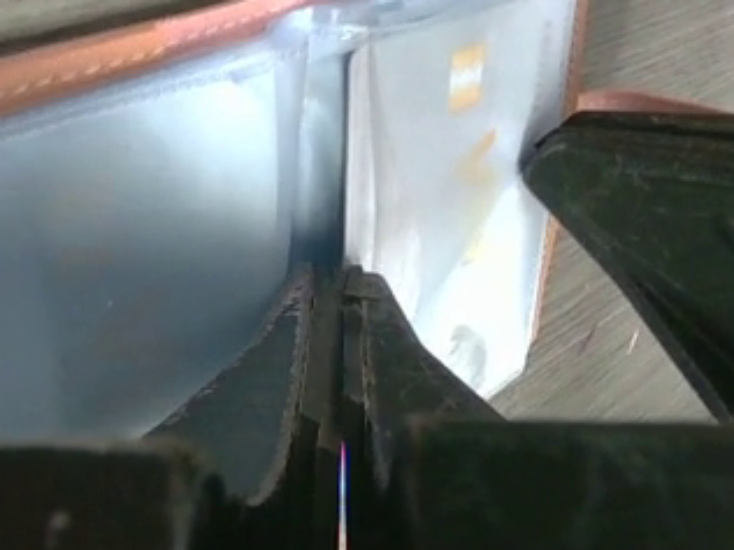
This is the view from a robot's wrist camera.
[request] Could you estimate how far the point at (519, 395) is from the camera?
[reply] 24.1 cm.
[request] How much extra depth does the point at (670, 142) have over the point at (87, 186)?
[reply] 4.9 cm.
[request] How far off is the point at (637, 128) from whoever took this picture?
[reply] 16.7 cm.
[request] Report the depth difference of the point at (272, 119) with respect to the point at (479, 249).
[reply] -5.0 cm.
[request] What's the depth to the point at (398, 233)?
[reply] 15.7 cm.
